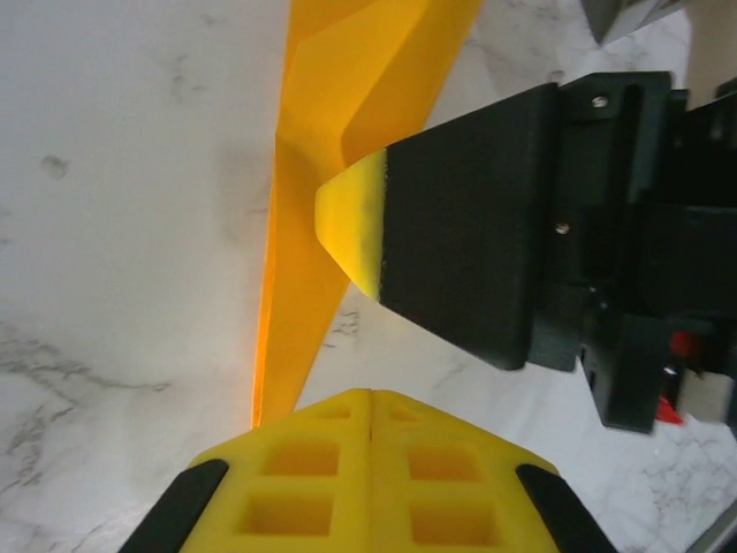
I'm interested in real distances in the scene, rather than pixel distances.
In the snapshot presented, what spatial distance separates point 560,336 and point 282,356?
0.079m

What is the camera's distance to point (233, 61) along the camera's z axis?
127 millimetres

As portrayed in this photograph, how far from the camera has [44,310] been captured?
0.346ft

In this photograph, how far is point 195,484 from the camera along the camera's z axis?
0.058m

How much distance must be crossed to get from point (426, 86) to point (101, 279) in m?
0.123

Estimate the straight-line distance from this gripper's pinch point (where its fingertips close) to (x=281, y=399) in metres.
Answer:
0.051

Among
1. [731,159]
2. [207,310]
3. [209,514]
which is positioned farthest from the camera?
[207,310]

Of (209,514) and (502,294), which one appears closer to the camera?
(209,514)

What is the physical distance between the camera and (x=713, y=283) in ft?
0.230

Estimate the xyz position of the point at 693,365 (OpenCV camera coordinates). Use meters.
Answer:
(0.060, 0.017, 0.081)

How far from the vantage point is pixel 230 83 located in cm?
12.7

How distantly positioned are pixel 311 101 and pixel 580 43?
0.515 ft

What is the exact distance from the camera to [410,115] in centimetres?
15.8

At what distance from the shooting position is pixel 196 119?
122mm

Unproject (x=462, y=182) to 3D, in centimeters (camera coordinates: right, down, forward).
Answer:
(2.0, -1.9, 9.3)

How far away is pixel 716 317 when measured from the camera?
7.2cm

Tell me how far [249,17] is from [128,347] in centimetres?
9.8

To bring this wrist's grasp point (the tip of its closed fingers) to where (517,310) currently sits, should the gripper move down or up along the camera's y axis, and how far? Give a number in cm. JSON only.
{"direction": "up", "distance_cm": 2.2}

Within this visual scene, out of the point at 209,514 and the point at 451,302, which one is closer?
the point at 209,514

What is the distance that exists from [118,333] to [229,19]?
9.1 cm

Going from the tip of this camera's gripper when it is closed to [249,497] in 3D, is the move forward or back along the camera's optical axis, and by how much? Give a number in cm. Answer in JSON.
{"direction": "back", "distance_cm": 3.8}

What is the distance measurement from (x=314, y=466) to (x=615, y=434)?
0.245 meters

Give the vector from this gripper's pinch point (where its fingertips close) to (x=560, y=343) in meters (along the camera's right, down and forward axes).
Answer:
(0.040, -0.015, 0.001)

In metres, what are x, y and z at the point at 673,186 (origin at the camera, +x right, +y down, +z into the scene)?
(0.058, -0.017, 0.085)

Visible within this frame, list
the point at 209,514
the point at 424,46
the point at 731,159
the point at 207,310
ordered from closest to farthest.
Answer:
the point at 209,514 → the point at 731,159 → the point at 207,310 → the point at 424,46

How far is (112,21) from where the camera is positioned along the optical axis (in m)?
0.110
